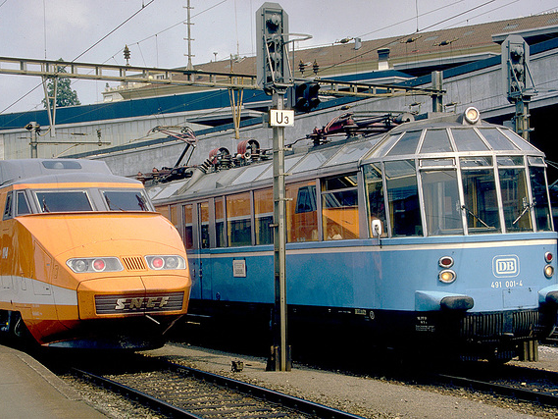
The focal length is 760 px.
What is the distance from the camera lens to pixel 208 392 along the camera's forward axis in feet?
31.6

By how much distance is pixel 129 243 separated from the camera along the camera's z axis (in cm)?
1108

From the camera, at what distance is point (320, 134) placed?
13354mm

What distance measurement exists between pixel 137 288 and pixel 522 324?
5.18m

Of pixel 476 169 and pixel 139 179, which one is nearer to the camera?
pixel 476 169

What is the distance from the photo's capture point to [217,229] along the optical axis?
48.9 ft

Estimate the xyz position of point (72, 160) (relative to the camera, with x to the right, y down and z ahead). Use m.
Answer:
(-3.75, -0.89, 13.80)

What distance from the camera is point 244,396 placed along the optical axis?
9184mm

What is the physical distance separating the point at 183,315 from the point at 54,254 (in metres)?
2.09

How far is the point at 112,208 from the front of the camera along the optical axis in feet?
40.2

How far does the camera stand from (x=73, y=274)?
10.3 m

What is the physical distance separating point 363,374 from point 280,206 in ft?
9.07

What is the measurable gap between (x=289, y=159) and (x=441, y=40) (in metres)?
47.6

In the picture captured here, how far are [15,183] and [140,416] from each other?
538cm

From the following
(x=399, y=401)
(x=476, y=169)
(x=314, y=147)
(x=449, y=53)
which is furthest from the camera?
(x=449, y=53)

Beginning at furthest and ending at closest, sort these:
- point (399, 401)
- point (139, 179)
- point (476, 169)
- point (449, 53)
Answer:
point (449, 53)
point (139, 179)
point (476, 169)
point (399, 401)

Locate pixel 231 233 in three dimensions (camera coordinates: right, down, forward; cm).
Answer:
(-89, 44, 1434)

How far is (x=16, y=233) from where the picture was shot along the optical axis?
11612 mm

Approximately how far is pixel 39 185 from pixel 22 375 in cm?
369

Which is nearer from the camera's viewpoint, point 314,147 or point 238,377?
point 238,377

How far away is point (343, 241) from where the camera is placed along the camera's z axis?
36.5ft

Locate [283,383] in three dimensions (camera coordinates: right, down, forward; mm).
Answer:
(66, 2316, 10140)

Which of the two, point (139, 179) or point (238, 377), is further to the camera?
point (139, 179)
